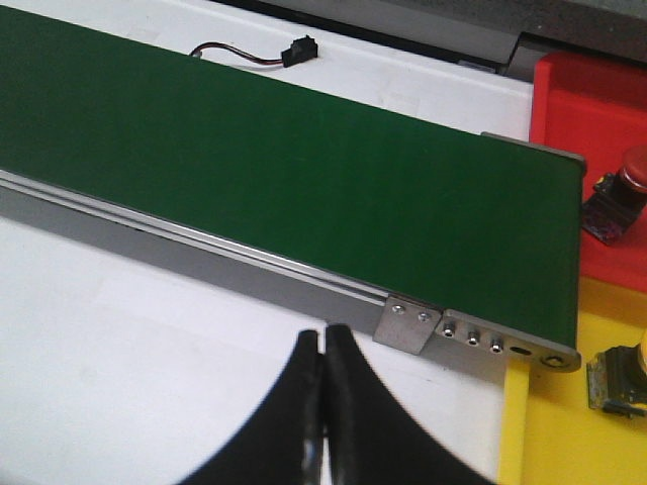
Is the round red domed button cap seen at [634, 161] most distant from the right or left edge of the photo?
Left.
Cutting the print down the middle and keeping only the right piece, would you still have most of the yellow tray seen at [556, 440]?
Yes.
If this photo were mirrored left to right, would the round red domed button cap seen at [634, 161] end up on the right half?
No.
